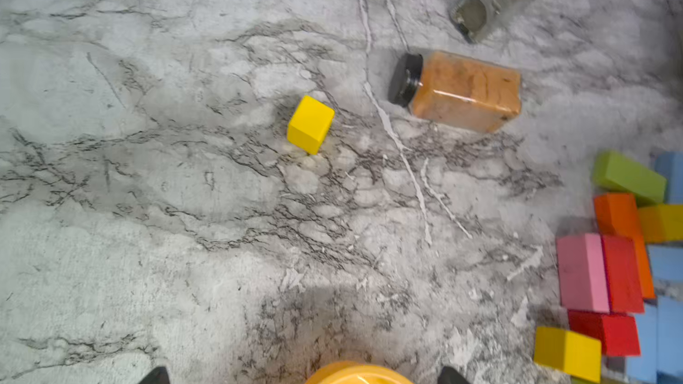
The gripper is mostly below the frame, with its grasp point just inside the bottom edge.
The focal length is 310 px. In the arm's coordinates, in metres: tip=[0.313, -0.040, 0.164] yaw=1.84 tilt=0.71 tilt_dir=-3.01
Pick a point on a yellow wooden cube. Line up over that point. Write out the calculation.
Yellow wooden cube: pixel (659, 231)
Spot straight below the gripper: (275, 322)
Error right in the image ≈ 0.329 m
Error up in the image ≈ 0.069 m
Image right, in the arm's axes = (cos(yaw), sin(yaw)) = (cos(1.84), sin(1.84)) = (-0.266, 0.964)
Image up, in the arm's axes = (-sin(yaw), cos(yaw)) = (-0.964, -0.266)
Move = error right × image right + error up × image up = 0.329 × (-0.266, 0.964) + 0.069 × (-0.964, -0.266) = (-0.154, 0.299) m
New position = tip + move = (0.313, -0.040) + (-0.154, 0.299) = (0.159, 0.259) m
Length of the move = √((-0.154)² + 0.299²) = 0.336 m
Lined up to begin with (within 0.02 m)? 0.336 ≥ 0.02, so no
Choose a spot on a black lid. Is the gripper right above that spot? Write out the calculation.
Black lid: pixel (408, 69)
Spot straight below the gripper: (275, 322)
Error right in the image ≈ 0.106 m
Error up in the image ≈ 0.191 m
Image right, in the arm's axes = (cos(yaw), sin(yaw)) = (cos(1.84), sin(1.84)) = (-0.266, 0.964)
Image up, in the arm's axes = (-sin(yaw), cos(yaw)) = (-0.964, -0.266)
Move = error right × image right + error up × image up = 0.106 × (-0.266, 0.964) + 0.191 × (-0.964, -0.266) = (-0.212, 0.051) m
New position = tip + move = (0.313, -0.040) + (-0.212, 0.051) = (0.101, 0.011) m
Length of the move = √((-0.212)² + 0.051²) = 0.218 m
Lined up (within 0.02 m)? 0.218 ≥ 0.02, so no
